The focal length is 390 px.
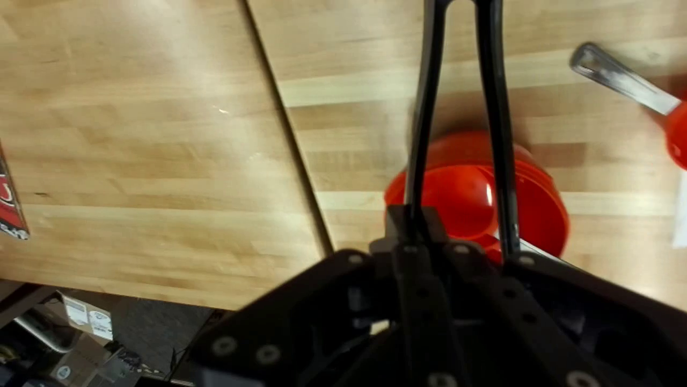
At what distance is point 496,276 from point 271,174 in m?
0.37

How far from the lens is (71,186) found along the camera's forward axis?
55.4cm

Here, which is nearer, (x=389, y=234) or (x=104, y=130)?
(x=389, y=234)

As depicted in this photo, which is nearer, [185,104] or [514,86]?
[514,86]

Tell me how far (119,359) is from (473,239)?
137.73 inches

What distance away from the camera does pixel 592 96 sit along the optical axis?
0.30 m

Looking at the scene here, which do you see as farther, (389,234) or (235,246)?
(235,246)

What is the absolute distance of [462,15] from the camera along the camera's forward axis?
0.29m

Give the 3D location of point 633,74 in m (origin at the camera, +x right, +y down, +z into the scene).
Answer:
(0.195, -0.080, 0.266)

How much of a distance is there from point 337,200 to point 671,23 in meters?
0.31

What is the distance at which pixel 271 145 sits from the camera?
0.42m

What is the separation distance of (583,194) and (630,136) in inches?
2.54

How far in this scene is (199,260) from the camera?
1.974 ft

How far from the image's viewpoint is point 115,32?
0.38 metres

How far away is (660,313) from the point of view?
98 mm

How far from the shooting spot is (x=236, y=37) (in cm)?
34.8

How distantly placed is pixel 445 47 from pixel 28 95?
472mm

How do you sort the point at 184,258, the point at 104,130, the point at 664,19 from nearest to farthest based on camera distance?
the point at 664,19 < the point at 104,130 < the point at 184,258

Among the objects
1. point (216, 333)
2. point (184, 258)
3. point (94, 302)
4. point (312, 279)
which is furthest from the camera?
point (94, 302)

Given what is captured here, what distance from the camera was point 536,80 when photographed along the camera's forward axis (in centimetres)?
30.5

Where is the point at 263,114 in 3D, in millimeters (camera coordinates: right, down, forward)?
(-81, -80, 395)

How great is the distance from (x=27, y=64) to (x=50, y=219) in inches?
11.73

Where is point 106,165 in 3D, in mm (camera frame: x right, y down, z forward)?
(-305, -36, 506)
